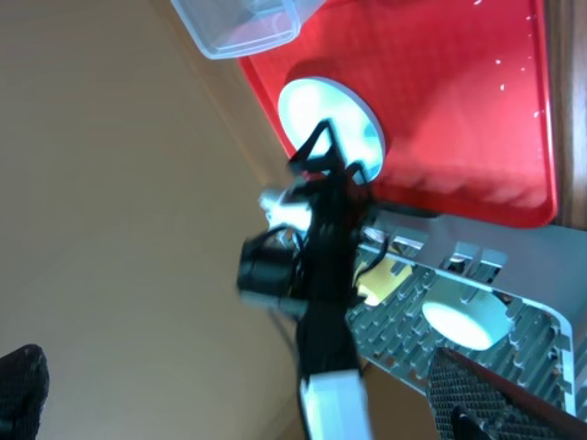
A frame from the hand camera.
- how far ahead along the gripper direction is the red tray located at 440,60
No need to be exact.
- 35 centimeters
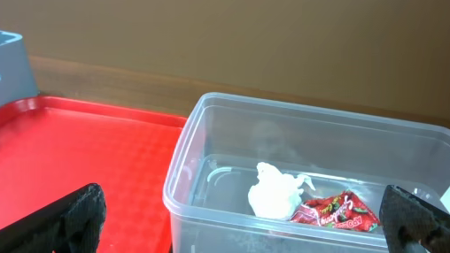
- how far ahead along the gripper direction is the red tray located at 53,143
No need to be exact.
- 24 centimeters
